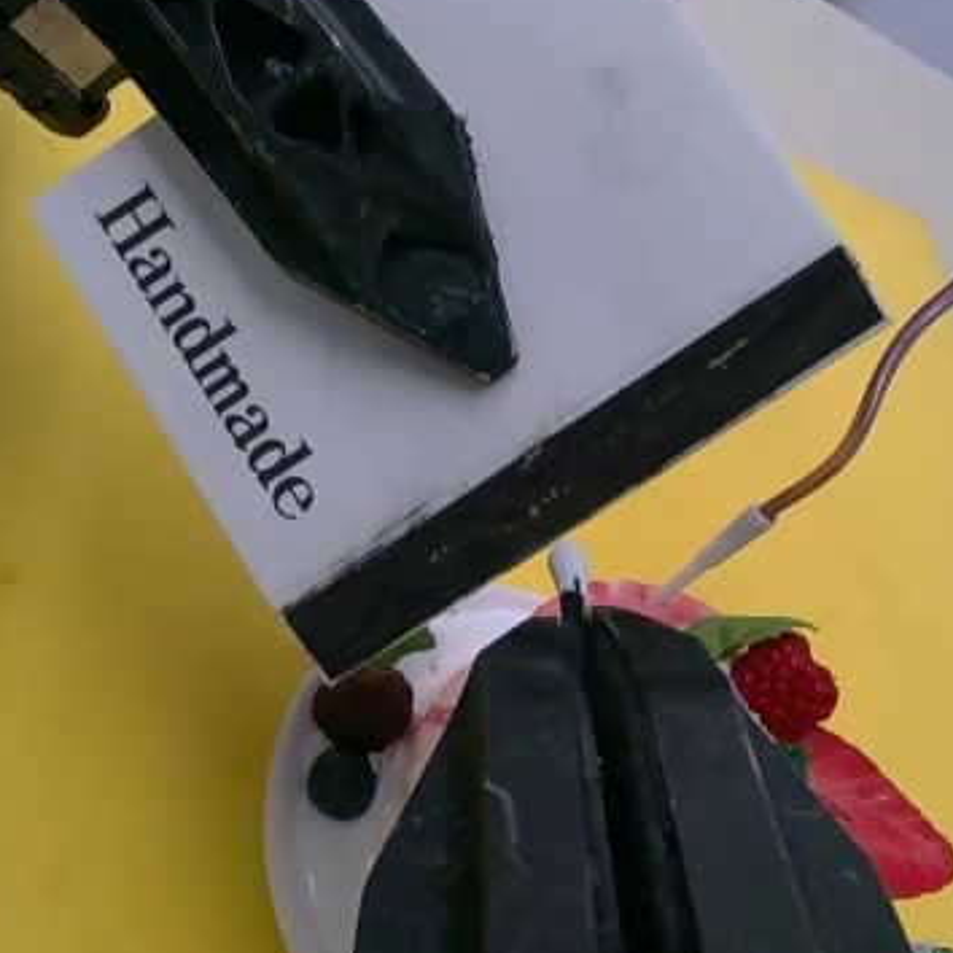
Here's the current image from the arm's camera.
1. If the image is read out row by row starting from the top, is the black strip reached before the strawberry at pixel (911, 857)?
yes
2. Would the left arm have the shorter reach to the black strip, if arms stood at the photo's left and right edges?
no
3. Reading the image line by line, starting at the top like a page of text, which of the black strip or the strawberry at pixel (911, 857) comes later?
the strawberry
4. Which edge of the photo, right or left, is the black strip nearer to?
right
